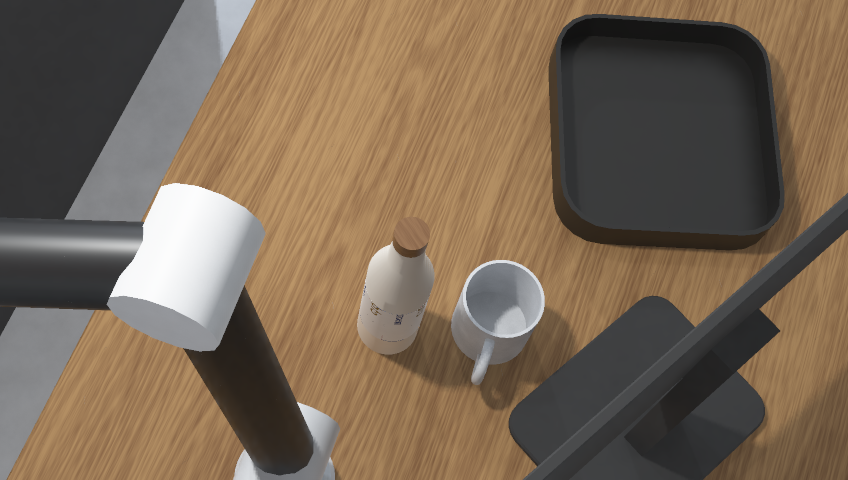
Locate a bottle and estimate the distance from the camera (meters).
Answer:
(397,289), 1.145 meters

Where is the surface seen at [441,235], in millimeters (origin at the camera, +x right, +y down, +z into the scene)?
(18, -5, 1344)

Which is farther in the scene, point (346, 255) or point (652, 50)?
point (652, 50)

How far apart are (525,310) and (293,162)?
28.3cm

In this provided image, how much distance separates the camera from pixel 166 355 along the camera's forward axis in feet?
4.14

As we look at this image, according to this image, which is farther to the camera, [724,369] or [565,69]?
[565,69]

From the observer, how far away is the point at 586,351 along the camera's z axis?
130.2 cm

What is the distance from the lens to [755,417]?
1295 mm

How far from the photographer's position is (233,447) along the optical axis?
4.051 feet

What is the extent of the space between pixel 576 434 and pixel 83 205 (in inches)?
62.31

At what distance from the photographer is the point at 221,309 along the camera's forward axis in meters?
0.76

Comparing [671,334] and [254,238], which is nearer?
[254,238]

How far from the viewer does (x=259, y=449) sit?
1.02 m

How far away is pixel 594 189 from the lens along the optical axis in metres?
1.38

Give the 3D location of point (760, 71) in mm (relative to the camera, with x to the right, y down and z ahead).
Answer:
(367, -184, 1437)

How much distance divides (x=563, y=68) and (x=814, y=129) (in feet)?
0.93

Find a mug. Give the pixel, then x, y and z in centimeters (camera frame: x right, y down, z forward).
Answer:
(499, 311), at (7.5, 7.1, 131.4)

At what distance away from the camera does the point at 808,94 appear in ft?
4.79

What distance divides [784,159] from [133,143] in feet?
3.89
